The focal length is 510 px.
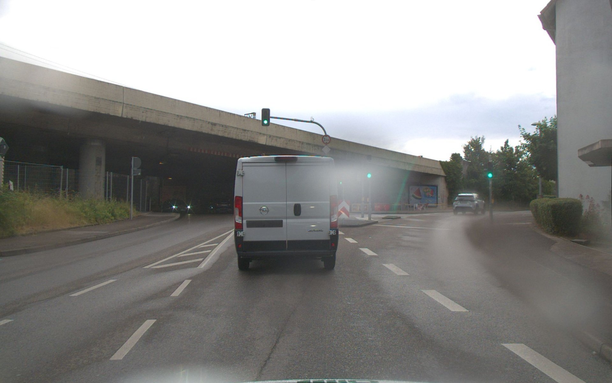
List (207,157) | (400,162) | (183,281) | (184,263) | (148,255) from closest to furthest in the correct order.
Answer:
(183,281) < (184,263) < (148,255) < (207,157) < (400,162)

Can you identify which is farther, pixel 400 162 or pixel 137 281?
pixel 400 162

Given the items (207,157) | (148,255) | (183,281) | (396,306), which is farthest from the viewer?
(207,157)

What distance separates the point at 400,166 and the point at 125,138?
3336 cm

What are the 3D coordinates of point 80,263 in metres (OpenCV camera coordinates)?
(-5.07, 1.58, 11.34)

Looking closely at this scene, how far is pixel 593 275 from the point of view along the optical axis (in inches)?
352

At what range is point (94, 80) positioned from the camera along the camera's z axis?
29.2 meters

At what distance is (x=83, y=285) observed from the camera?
868 cm

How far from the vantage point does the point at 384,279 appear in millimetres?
9382

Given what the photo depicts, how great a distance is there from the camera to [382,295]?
7746mm

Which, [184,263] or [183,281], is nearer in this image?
[183,281]

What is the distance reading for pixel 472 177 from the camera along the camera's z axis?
75.8 metres

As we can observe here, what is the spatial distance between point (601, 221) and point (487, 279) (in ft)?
34.4

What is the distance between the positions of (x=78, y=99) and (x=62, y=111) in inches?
66.9

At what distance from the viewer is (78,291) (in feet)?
27.4

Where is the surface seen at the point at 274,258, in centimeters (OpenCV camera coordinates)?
(-75, 136, 1049)

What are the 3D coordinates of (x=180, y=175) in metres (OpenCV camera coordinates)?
(-15.99, -1.47, 63.16)

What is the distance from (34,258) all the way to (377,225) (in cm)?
1454

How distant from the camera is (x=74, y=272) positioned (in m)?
10.3

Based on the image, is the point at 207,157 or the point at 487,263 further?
the point at 207,157

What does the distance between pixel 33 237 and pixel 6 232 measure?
81cm

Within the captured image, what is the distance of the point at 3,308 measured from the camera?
6930mm

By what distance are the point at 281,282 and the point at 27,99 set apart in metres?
23.0
